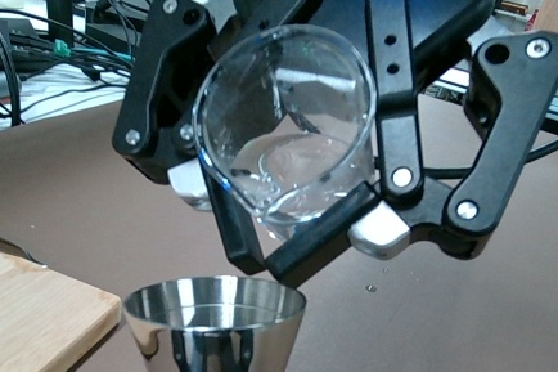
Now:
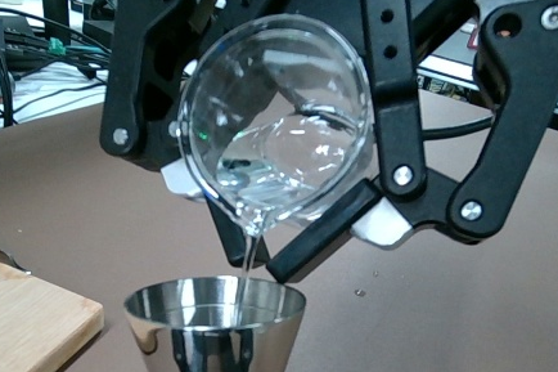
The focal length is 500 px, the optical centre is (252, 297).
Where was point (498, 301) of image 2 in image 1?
[505, 298]
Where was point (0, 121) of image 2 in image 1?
[8, 121]
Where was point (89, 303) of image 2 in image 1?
[107, 295]
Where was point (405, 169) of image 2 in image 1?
moved
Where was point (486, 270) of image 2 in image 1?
[492, 268]
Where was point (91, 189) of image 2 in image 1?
[101, 187]
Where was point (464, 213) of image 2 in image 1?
moved
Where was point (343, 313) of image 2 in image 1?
[356, 308]
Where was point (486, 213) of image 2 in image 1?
moved
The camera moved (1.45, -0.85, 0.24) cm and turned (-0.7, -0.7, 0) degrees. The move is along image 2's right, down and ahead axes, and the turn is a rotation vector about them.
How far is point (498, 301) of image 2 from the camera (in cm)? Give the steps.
Same point in image 1: (505, 298)
Lens distortion: small
Corrected for the turn = (505, 298) rotated by (0.7, 0.7, 0) degrees = (513, 292)
Shift in x = 513 - 498 = 15 px
Pixels from centre = 513 - 252 = 261 px
Depth = (focal length * move right - pixels from centre * move ahead) / shift = (500 * 1.45 - 261 * 0.24) / 15 = (725 - 62.64) / 15 = 662.36 / 15 = 44.2 cm
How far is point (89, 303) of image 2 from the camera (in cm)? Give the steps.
Same point in image 1: (107, 295)
Lens distortion: small
Corrected for the turn = (107, 295) rotated by (0.7, 0.7, 0) degrees = (114, 289)
Shift in x = 114 - 89 = 25 px
Pixels from centre = 114 - 252 = -138 px
Depth = (focal length * move right - pixels from centre * move ahead) / shift = (500 * 1.45 - (-138) * 0.24) / 25 = (725 - (-33.12)) / 25 = 758.12 / 25 = 30.3 cm
